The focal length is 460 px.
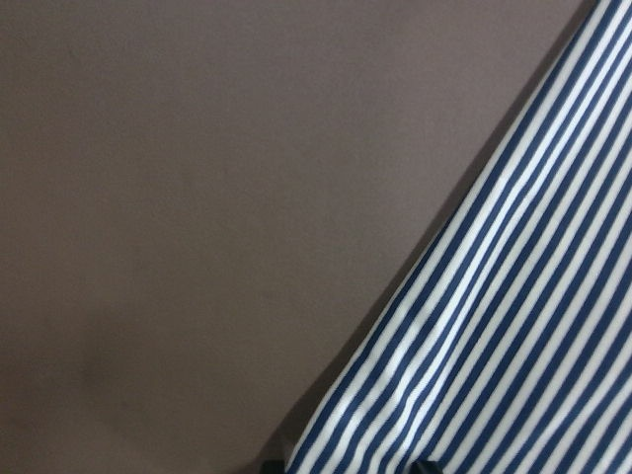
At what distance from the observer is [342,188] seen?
159mm

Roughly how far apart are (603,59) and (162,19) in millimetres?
156

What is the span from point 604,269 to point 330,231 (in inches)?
3.66

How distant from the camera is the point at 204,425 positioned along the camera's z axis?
0.153m

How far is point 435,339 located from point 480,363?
17mm

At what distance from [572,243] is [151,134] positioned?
0.149 meters

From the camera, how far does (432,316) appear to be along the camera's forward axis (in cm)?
15.2

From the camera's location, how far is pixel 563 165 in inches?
6.18

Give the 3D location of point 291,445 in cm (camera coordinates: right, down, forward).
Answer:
(-0.8, 6.9, 15.3)

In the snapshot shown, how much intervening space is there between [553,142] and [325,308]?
0.317 feet

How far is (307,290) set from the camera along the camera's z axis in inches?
6.16

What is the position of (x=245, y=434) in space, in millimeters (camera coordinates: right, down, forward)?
(-24, 65, 153)

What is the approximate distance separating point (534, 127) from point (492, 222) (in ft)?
0.120

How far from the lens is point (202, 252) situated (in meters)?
0.158

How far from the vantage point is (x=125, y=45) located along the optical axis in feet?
0.535

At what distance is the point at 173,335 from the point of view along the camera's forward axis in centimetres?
15.5

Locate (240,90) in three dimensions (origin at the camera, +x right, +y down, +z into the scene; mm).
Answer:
(-27, -53, 162)

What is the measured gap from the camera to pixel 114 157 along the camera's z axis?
0.160 m
